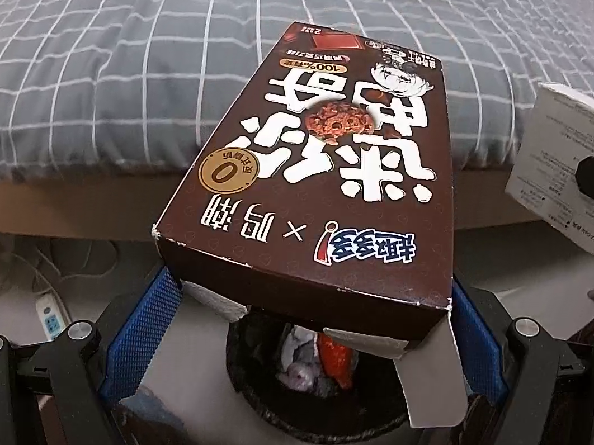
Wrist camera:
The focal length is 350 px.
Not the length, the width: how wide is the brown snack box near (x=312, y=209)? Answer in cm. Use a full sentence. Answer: A grasp on the brown snack box near (x=312, y=209) requires a jaw opening of about 8.8cm.
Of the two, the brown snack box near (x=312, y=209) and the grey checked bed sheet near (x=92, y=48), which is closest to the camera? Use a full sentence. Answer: In the depth comparison of the brown snack box near (x=312, y=209) and the grey checked bed sheet near (x=92, y=48), the closer one is the brown snack box.
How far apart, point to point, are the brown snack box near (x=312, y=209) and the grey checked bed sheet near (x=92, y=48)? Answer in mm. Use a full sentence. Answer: A string stretched from the brown snack box near (x=312, y=209) to the grey checked bed sheet near (x=92, y=48) would measure 279mm.
